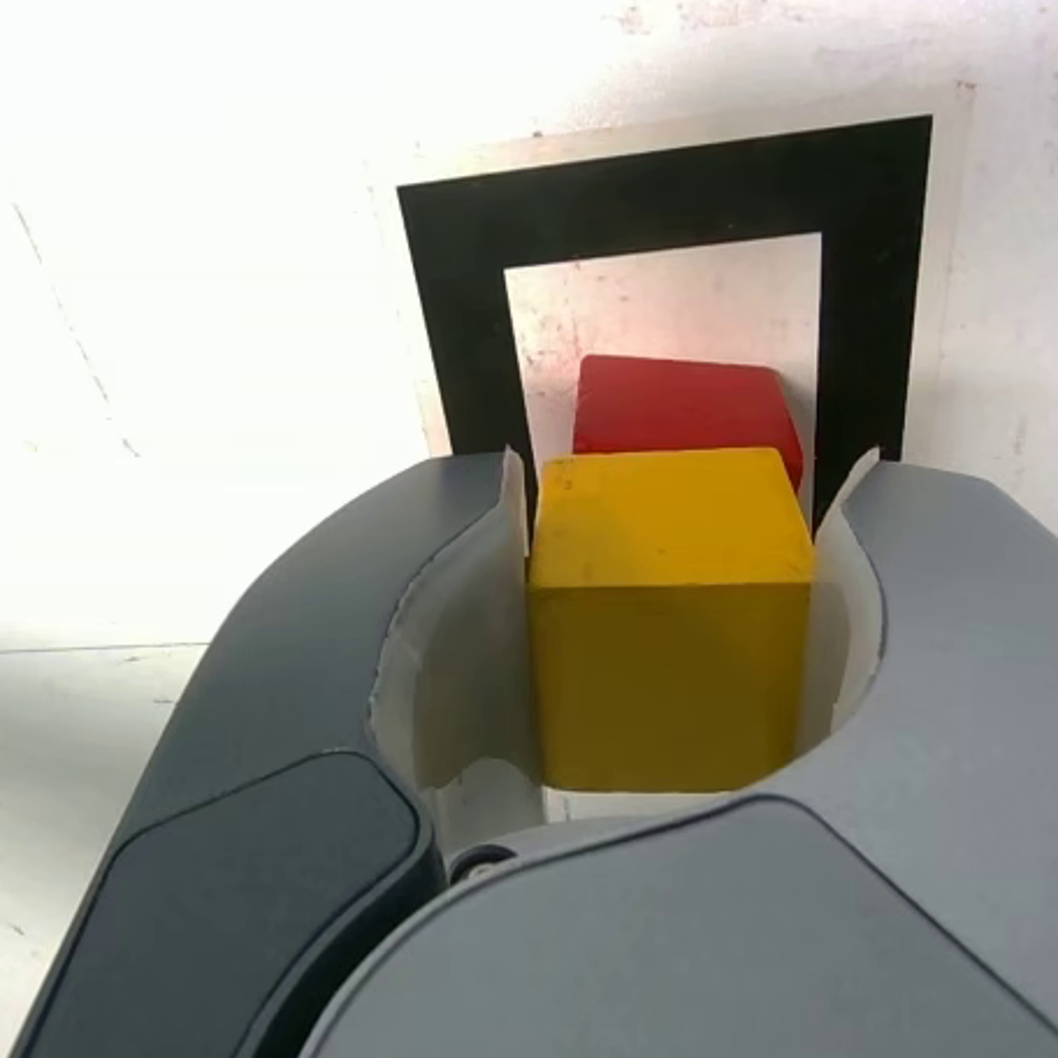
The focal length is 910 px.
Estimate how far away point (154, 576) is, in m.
0.24
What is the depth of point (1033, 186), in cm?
16.2
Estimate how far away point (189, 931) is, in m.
0.06
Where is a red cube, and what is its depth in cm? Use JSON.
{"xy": [634, 404], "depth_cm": 17.5}
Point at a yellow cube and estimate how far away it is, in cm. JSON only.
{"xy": [671, 567], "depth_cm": 11.7}
